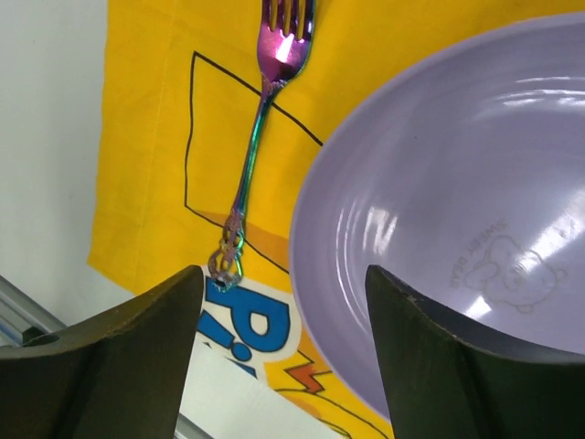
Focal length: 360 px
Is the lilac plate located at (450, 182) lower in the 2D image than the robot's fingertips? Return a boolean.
False.
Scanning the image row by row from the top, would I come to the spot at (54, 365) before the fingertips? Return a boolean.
False.
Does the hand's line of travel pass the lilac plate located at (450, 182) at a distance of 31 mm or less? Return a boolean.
False
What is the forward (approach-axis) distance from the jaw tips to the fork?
87 mm more.
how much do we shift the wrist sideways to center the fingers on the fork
Estimate: 1 mm to the right.
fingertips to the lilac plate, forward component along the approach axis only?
Around 34 mm to go.
